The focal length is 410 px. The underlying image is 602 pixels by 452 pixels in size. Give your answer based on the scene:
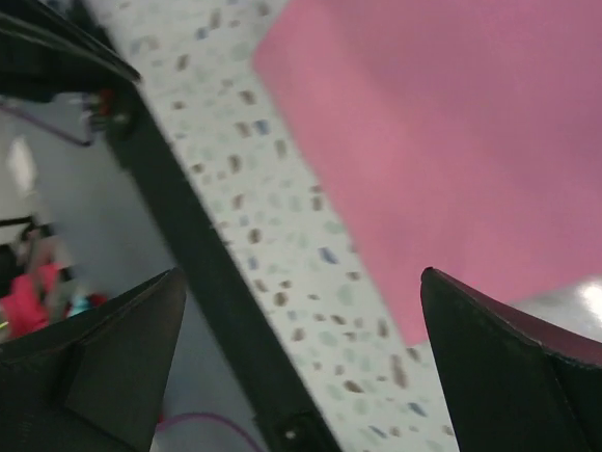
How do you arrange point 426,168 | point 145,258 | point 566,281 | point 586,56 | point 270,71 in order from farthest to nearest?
point 145,258 > point 270,71 > point 426,168 > point 566,281 > point 586,56

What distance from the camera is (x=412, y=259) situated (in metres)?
0.304

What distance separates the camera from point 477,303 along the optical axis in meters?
0.106

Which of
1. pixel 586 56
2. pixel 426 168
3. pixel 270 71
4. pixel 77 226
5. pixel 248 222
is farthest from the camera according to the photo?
pixel 77 226

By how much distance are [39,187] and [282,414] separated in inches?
28.65

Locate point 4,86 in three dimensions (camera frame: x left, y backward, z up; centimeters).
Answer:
(32.4, -44.7, 15.2)

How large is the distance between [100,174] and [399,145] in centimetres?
52.4

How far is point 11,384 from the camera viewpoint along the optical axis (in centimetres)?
6.2

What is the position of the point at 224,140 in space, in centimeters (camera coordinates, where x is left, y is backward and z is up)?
(7.9, -42.7, 8.8)

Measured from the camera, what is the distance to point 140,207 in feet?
1.890

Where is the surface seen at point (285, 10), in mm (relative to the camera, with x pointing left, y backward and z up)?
(12, -332, 175)

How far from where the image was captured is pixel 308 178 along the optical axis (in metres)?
0.361

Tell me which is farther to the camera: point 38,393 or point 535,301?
point 535,301

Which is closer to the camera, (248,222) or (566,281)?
(566,281)

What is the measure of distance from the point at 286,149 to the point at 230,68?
0.337 feet

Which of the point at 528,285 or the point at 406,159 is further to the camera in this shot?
the point at 406,159

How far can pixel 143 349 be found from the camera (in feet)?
0.368

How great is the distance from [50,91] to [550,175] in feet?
1.741

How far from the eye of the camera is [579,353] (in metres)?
0.073

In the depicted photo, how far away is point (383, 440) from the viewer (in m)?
0.373

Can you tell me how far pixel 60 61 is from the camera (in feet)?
1.564

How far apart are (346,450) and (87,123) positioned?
1.909ft

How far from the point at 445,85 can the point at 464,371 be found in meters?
0.205
